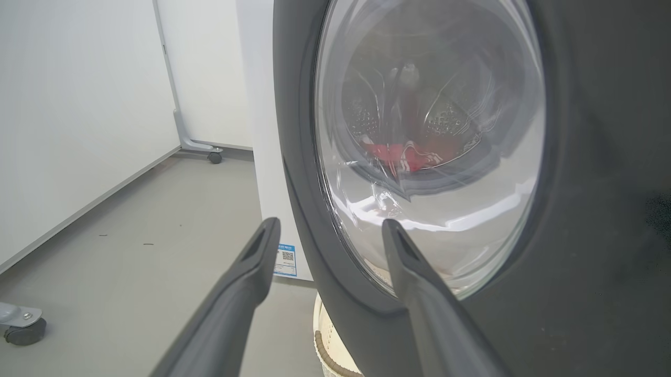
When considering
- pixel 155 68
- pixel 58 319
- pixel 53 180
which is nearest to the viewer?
pixel 58 319

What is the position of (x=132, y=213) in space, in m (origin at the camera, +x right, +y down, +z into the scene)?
(-0.673, 0.039, 0.833)

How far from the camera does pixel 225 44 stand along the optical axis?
945 mm

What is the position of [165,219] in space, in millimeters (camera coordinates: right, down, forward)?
(-549, 57, 821)

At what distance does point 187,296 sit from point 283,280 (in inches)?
8.78

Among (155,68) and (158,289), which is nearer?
(158,289)

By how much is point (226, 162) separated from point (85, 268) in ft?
2.232

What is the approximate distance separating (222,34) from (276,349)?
3.456 feet

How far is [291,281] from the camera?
2.090ft

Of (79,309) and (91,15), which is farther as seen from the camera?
(91,15)

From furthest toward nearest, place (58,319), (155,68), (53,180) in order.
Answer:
1. (155,68)
2. (53,180)
3. (58,319)

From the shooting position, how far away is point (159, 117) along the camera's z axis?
102.6cm

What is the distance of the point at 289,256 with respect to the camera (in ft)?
1.879

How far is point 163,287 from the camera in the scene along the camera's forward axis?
605 millimetres

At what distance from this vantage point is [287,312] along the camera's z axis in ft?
1.878

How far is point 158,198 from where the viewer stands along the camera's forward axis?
0.918 metres

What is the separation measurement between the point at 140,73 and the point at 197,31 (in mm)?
258

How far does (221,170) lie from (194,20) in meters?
0.574

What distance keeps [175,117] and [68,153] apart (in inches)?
19.44

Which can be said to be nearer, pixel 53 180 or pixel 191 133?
pixel 53 180

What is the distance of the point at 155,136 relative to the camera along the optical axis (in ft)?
3.362

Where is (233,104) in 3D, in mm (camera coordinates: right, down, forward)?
(-430, -414, 1074)

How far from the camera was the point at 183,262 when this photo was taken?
67.8 centimetres
